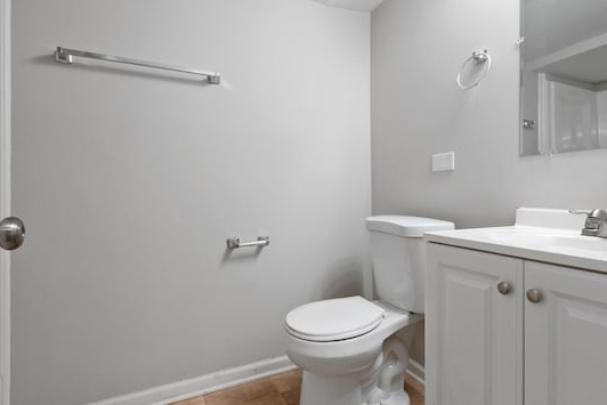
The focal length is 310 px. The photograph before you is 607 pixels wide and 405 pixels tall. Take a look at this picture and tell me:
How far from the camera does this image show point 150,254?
1.48 m

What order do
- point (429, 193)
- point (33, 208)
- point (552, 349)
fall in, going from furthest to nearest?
point (429, 193) > point (33, 208) > point (552, 349)

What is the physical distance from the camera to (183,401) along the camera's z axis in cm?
152

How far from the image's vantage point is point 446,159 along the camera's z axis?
1.47 meters

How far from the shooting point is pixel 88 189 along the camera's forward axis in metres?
1.37

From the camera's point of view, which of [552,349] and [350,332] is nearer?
[552,349]

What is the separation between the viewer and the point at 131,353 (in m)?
1.46

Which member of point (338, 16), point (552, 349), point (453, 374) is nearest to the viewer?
point (552, 349)

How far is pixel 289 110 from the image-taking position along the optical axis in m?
1.74

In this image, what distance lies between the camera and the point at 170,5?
1472 mm

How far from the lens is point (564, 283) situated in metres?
0.67

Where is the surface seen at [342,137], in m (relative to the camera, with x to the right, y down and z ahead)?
(0.24, -0.40, 1.90)

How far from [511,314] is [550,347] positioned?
9 cm

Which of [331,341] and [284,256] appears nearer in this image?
[331,341]

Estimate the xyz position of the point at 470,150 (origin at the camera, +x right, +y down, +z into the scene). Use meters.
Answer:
(0.73, -0.23, 1.36)

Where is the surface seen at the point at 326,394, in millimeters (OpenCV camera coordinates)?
(92, 748, 1242)

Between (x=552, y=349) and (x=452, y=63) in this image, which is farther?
(x=452, y=63)

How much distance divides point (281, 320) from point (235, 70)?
1358mm

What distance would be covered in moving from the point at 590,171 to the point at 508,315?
0.62 meters

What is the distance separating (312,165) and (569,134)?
1.14 m

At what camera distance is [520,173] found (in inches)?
46.6

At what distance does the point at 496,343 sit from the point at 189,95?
154cm

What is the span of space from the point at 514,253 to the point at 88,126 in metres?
1.62
